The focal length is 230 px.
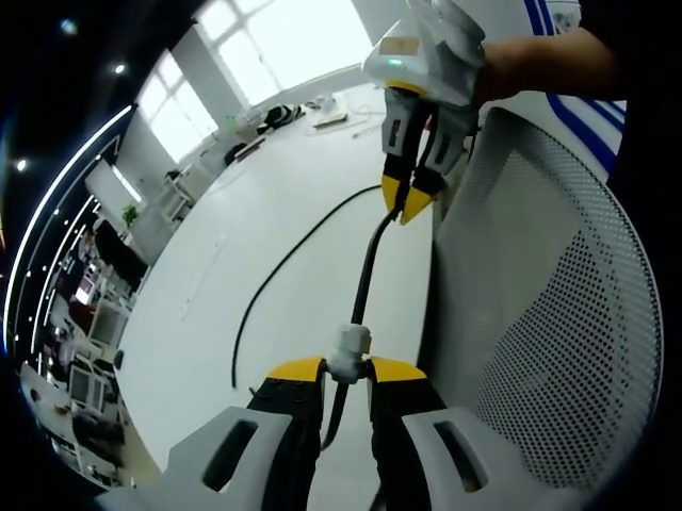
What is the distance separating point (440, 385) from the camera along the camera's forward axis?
223 millimetres

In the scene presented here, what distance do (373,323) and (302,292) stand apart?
0.472ft

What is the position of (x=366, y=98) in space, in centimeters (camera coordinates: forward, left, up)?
(105.6, -12.4, 90.4)

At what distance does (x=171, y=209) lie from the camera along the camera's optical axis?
2.435 meters

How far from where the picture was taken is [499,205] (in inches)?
7.20

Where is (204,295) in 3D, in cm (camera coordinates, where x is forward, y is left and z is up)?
(49.6, 36.4, -10.2)

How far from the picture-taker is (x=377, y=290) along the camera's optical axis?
334 millimetres

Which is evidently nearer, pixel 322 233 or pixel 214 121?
pixel 322 233

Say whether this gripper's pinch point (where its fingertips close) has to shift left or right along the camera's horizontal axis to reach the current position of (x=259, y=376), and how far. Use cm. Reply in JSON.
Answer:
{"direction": "left", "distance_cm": 14.2}

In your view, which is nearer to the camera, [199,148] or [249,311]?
[249,311]

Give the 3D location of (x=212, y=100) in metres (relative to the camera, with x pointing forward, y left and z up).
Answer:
(2.034, 1.722, 2.036)

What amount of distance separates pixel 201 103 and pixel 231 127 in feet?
2.259

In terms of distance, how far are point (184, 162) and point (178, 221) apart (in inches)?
47.92

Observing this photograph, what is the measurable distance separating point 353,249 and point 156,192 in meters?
3.527

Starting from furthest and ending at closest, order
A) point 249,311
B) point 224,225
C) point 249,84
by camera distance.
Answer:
point 249,84 > point 224,225 > point 249,311

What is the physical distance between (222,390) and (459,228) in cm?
47.1

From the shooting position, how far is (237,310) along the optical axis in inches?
16.52

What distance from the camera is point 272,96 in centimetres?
199.7

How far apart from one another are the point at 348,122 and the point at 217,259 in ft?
2.441

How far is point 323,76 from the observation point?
172.8cm

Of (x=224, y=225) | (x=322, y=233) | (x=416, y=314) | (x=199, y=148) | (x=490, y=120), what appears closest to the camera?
(x=490, y=120)

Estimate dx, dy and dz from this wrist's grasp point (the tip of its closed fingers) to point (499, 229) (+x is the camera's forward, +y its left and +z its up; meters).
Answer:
(0.071, -0.152, 0.085)

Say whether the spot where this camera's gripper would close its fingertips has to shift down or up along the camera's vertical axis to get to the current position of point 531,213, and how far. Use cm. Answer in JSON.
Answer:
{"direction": "up", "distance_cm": 9.5}

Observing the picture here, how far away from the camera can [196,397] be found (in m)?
0.317

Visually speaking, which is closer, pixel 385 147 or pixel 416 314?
pixel 385 147

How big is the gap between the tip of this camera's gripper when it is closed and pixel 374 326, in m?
0.193

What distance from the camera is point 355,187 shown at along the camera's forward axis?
514 millimetres
